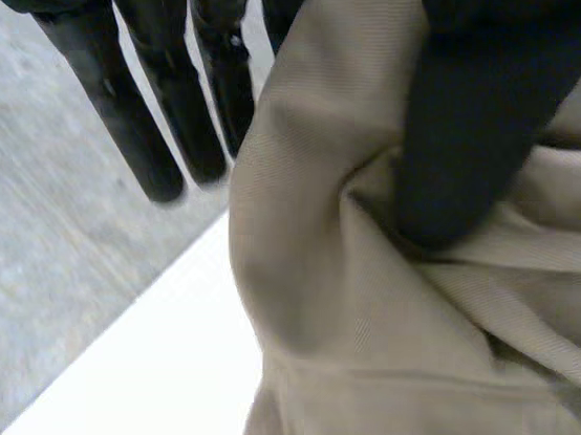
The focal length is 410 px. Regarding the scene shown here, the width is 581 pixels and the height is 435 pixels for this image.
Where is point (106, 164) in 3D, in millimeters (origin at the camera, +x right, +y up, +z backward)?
(-278, 81, -619)

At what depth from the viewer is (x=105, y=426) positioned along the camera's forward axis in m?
0.381

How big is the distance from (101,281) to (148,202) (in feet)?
0.456

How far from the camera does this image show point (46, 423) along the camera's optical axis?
0.481m

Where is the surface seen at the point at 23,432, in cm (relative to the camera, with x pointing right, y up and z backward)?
(-33.4, -26.9, -50.7)

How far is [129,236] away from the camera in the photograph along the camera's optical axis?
24.66 inches

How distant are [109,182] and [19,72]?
187 millimetres

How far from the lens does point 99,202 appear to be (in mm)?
606

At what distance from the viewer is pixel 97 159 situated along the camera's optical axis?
0.612m

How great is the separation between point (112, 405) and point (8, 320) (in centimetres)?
21.9

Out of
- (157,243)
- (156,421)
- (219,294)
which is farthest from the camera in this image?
(157,243)

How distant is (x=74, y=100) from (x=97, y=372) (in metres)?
0.388

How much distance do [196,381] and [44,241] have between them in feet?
1.129

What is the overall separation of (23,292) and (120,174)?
0.211 meters

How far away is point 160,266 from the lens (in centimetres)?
65.0

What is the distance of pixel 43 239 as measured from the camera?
0.556 m

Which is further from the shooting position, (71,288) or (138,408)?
(71,288)

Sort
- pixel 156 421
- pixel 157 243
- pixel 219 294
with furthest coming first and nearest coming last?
pixel 157 243 → pixel 219 294 → pixel 156 421

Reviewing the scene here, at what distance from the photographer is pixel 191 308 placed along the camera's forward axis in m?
0.510

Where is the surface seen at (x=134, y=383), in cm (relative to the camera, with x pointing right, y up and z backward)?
(-16.2, -17.2, -42.3)

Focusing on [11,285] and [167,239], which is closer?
[11,285]

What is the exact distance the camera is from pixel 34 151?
1.845ft

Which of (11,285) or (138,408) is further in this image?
(11,285)
